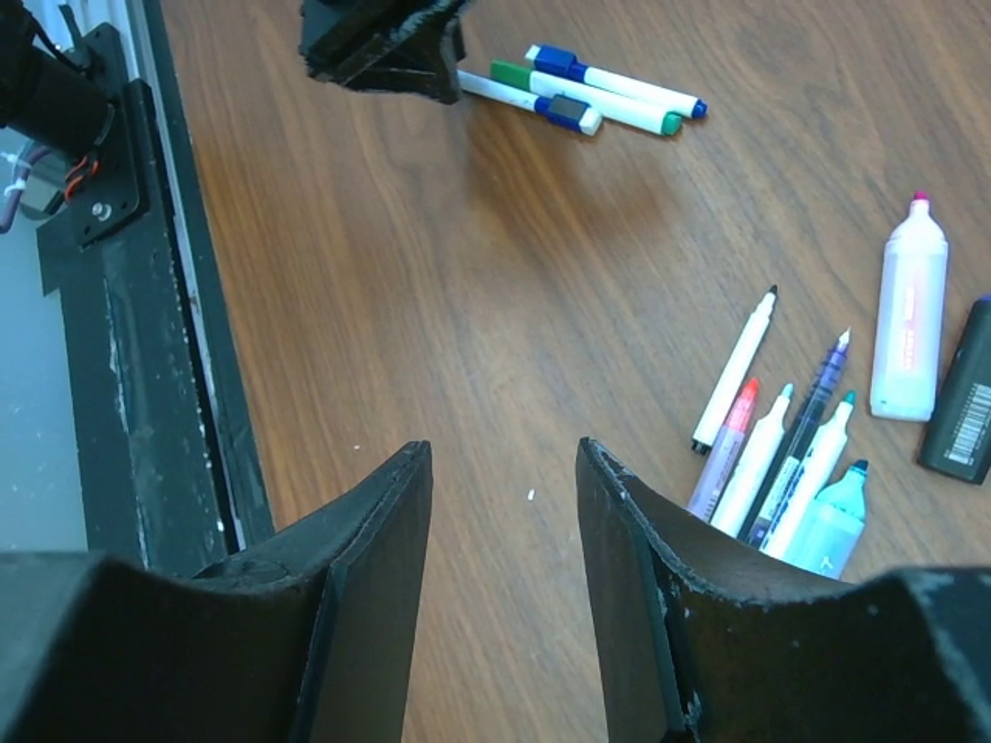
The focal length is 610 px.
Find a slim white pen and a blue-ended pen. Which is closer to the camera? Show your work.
Slim white pen: pixel (745, 349), depth ≈ 28.5 cm
Blue-ended pen: pixel (552, 61), depth ≈ 34.5 cm
Comparison: 28.5 < 34.5
Closer to the camera: slim white pen
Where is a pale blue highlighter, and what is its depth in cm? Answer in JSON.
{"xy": [830, 527], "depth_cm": 25.1}
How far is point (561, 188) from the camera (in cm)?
34.3
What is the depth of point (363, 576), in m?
0.08
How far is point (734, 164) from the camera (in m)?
0.31
